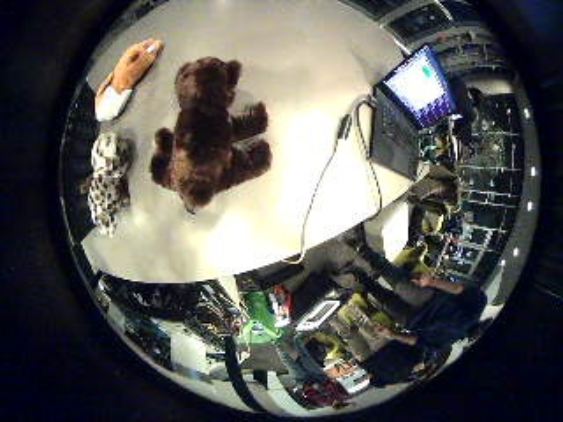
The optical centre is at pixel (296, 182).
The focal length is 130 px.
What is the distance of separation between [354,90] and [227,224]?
0.439 metres

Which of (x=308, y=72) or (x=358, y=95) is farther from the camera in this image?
(x=358, y=95)

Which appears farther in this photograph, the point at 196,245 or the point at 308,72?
the point at 308,72

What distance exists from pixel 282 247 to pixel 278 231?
0.038m

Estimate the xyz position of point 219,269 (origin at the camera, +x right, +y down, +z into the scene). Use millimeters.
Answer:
(-156, 183, 197)

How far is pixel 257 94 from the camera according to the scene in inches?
8.52

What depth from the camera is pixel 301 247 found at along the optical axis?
26.5cm

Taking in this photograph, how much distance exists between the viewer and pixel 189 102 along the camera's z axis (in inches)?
4.20

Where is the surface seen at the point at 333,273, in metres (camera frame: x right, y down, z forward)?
(0.365, 1.030, 1.173)

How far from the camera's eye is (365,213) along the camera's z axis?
33.9cm

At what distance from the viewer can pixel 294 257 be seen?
0.949 meters

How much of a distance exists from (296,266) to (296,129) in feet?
3.463

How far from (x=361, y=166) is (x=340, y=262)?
1.316m

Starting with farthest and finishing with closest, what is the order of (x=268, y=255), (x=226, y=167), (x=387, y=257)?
1. (x=387, y=257)
2. (x=268, y=255)
3. (x=226, y=167)

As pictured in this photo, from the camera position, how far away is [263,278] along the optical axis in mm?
854

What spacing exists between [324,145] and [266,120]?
0.139 m

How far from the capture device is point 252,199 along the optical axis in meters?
0.223

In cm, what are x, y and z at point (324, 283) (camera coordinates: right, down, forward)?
(22.7, 95.0, 94.6)

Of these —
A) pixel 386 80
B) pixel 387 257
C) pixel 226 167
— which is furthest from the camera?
pixel 387 257

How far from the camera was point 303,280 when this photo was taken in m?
1.048

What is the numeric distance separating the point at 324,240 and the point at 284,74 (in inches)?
14.87

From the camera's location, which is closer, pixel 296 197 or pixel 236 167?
pixel 236 167

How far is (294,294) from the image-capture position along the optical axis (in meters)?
0.976
